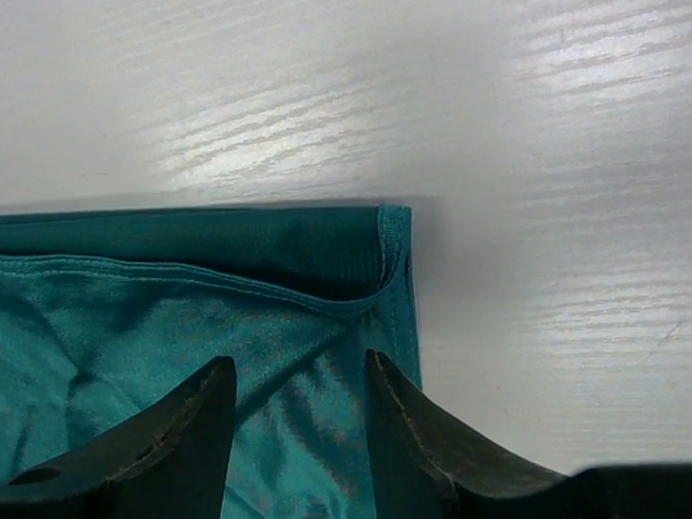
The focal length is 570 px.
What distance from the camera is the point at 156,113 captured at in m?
0.18

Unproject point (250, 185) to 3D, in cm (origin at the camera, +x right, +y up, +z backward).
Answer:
(-3.1, 2.4, -18.4)

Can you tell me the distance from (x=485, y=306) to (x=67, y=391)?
16.3 centimetres

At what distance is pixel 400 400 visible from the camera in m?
0.11

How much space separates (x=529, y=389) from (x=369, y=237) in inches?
2.80

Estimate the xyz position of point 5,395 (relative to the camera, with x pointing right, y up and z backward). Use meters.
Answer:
(-0.141, -0.056, -0.225)

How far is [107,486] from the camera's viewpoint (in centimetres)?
6.4

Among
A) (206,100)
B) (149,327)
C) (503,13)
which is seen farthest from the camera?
(149,327)

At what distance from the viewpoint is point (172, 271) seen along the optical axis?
0.19m

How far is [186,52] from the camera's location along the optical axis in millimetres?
178

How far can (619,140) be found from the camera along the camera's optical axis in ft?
0.53

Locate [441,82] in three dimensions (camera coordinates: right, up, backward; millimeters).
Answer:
(27, 50, -166)

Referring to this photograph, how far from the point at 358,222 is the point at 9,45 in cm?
13.2

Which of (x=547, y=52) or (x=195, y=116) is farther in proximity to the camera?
(x=195, y=116)

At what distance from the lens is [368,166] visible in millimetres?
175

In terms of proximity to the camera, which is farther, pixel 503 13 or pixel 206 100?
pixel 206 100

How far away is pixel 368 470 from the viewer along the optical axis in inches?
7.87

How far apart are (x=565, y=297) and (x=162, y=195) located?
0.13 meters

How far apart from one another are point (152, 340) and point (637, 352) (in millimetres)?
161

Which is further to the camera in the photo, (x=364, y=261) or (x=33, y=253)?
(x=33, y=253)

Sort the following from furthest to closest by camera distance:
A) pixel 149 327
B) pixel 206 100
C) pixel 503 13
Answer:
pixel 149 327 > pixel 206 100 > pixel 503 13

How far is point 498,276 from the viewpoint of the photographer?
176 mm

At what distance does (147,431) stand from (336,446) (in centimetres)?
11.9
